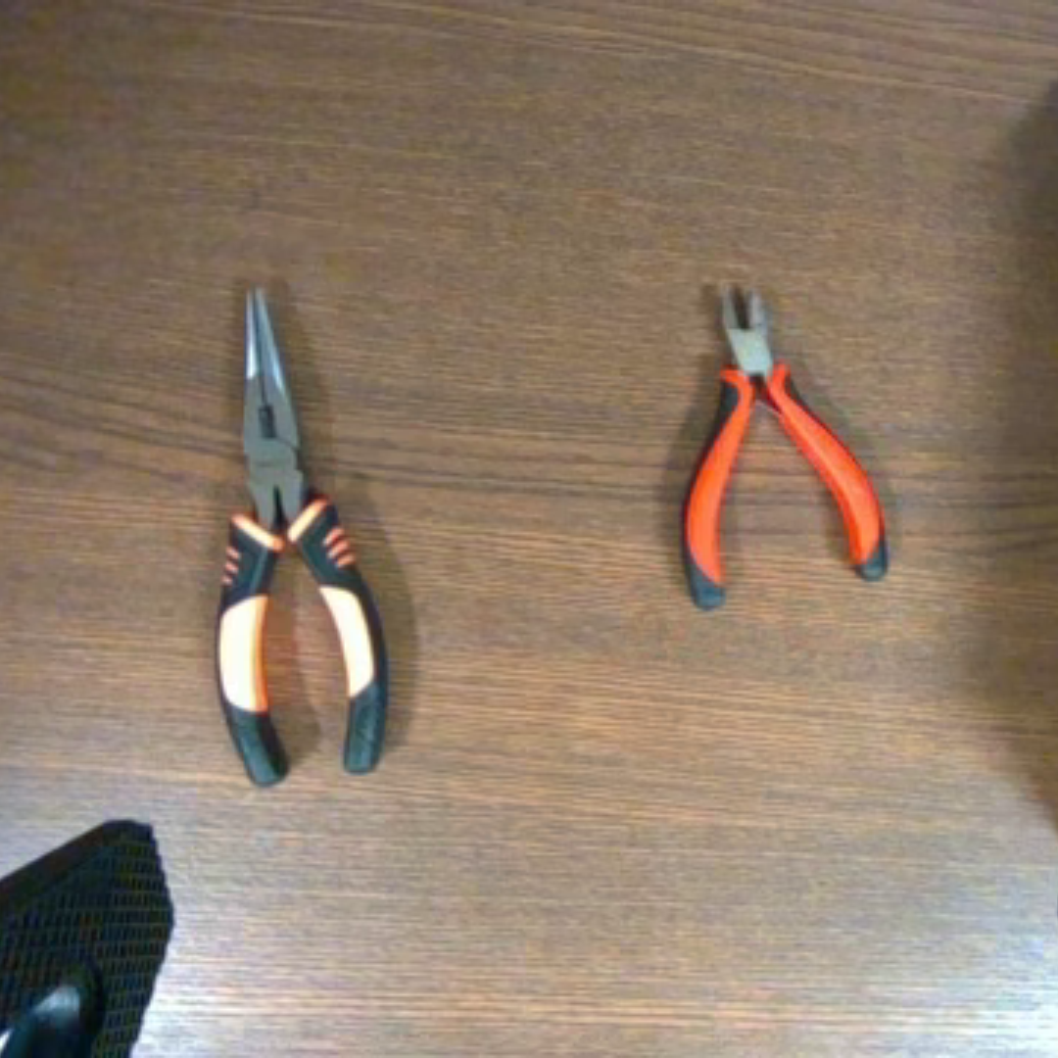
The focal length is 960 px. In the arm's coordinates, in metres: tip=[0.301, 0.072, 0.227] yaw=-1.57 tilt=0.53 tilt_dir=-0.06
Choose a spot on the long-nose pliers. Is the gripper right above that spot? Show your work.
Long-nose pliers: at (298, 518)
Going straight down, the gripper lands at: (594, 676)
Error right in the image ≈ -0.099 m
Error up in the image ≈ 0.052 m
Image right, in the arm's axes = (cos(yaw), sin(yaw)) = (cos(-1.57), sin(-1.57)) = (0.001, -1.000)
Image up, in the arm's axes = (-sin(yaw), cos(yaw)) = (1.000, 0.001)
Move = error right · image right + error up · image up = -0.099 · (0.001, -1.000) + 0.052 · (1.000, 0.001) = (0.052, 0.099) m
New position = tip + move = (0.301, 0.072) + (0.052, 0.099) = (0.353, 0.171) m
Length of the move = √(0.052² + 0.099²) = 0.112 m
Lined up (within 0.02 m)? 0.112 ≥ 0.02, so no
